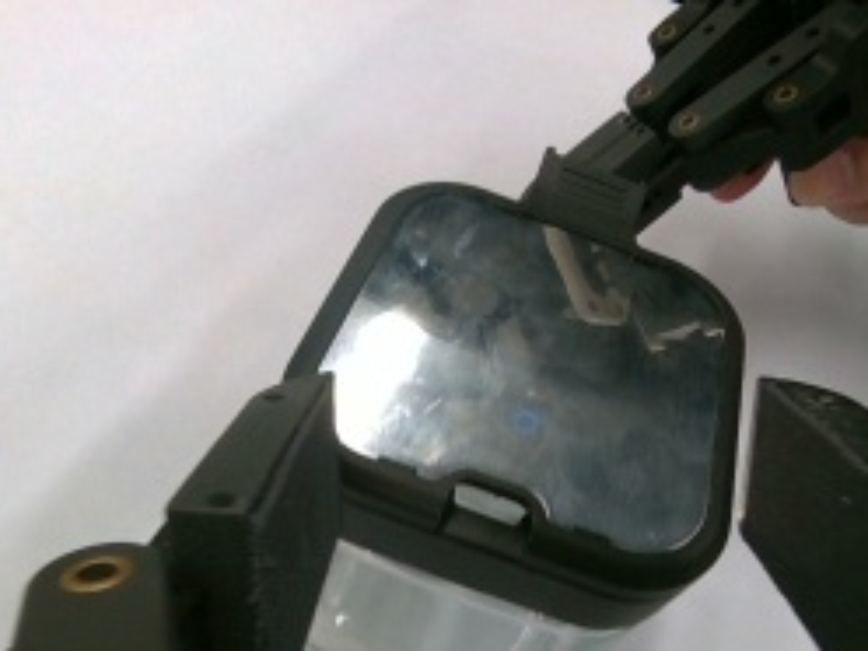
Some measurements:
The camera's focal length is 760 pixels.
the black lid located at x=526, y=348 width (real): 7.0 cm.
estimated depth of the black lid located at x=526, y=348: 12.9 cm.
